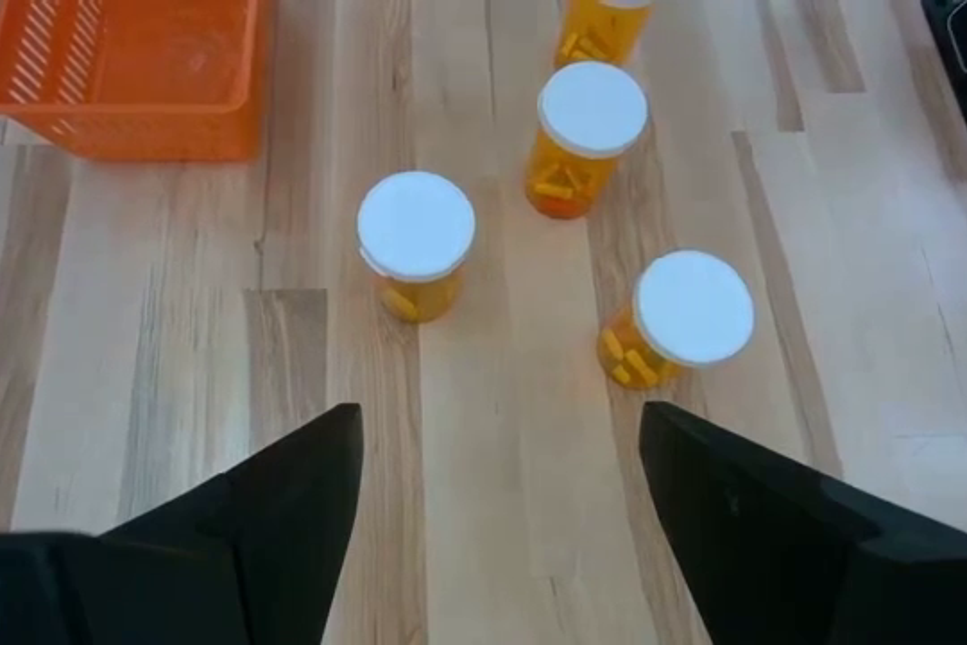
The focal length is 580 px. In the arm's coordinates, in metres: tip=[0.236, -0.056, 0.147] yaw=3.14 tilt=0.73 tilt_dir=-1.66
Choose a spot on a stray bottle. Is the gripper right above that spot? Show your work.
Stray bottle: pixel (591, 99)
Spot straight below the gripper: (454, 502)
Error right in the image ≈ 0.054 m
Error up in the image ≈ 0.156 m
Image right, in the arm's axes = (cos(yaw), sin(yaw)) = (cos(3.14), sin(3.14)) = (-1.000, 0.002)
Image up, in the arm's axes = (-sin(yaw), cos(yaw)) = (-0.002, -1.000)
Move = error right × image right + error up × image up = 0.054 × (-1.000, 0.002) + 0.156 × (-0.002, -1.000) = (-0.054, -0.156) m
New position = tip + move = (0.236, -0.056) + (-0.054, -0.156) = (0.182, -0.212) m
Distance to move = √((-0.054)² + (-0.156)²) = 0.165 m
Lined up (within 0.02 m)? 0.165 ≥ 0.02, so no
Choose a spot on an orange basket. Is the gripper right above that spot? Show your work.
Orange basket: pixel (122, 74)
Spot straight below the gripper: (454, 502)
Error right in the image ≈ -0.179 m
Error up in the image ≈ 0.219 m
Image right, in the arm's axes = (cos(yaw), sin(yaw)) = (cos(3.14), sin(3.14)) = (-1.000, 0.002)
Image up, in the arm's axes = (-sin(yaw), cos(yaw)) = (-0.002, -1.000)
Move = error right × image right + error up × image up = -0.179 × (-1.000, 0.002) + 0.219 × (-0.002, -1.000) = (0.179, -0.219) m
New position = tip + move = (0.236, -0.056) + (0.179, -0.219) = (0.415, -0.275) m
Distance to move = √(0.179² + (-0.219)²) = 0.283 m
Lined up (within 0.02 m)? 0.283 ≥ 0.02, so no
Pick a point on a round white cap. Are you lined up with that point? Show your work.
Round white cap: pixel (692, 292)
Spot straight below the gripper: (454, 502)
Error right in the image ≈ 0.085 m
Error up in the image ≈ 0.069 m
Image right, in the arm's axes = (cos(yaw), sin(yaw)) = (cos(3.14), sin(3.14)) = (-1.000, 0.002)
Image up, in the arm's axes = (-sin(yaw), cos(yaw)) = (-0.002, -1.000)
Move = error right × image right + error up × image up = 0.085 × (-1.000, 0.002) + 0.069 × (-0.002, -1.000) = (-0.085, -0.069) m
New position = tip + move = (0.236, -0.056) + (-0.085, -0.069) = (0.151, -0.125) m
Distance to move = √((-0.085)² + (-0.069)²) = 0.109 m
Lined up (within 0.02 m)? 0.109 ≥ 0.02, so no
